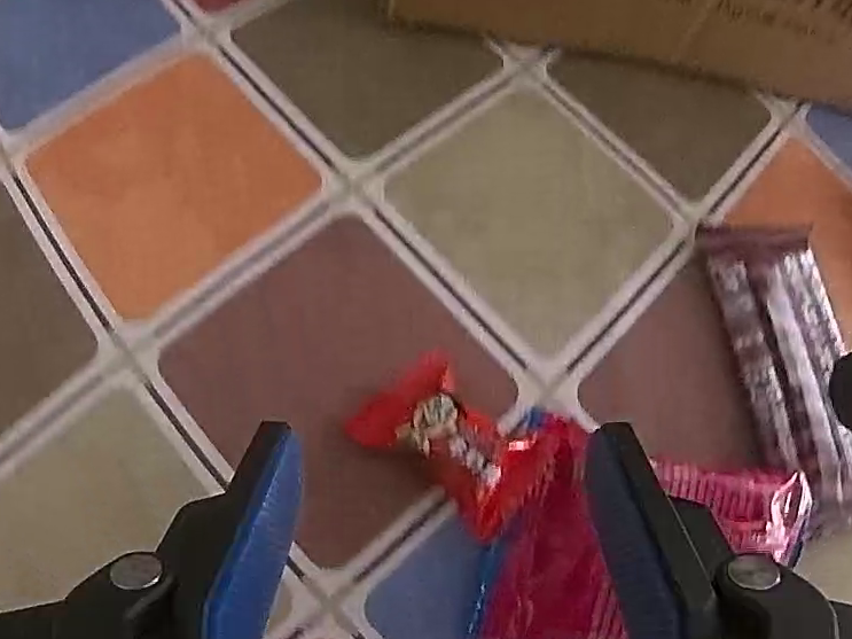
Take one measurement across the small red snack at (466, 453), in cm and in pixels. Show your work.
Real size ≈ 4.0 cm
Edge pixels: (388, 389), (523, 501)
Size in pixels = √((523 - 388)² + (501 - 389)²) = 175 px
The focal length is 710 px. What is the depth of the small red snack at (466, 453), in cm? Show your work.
Distance = focal length · real size / size in pixels = 710 · 4.0 / 175 = 16.2 cm
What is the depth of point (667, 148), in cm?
22.2
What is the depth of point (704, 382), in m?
0.19
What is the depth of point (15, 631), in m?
0.06
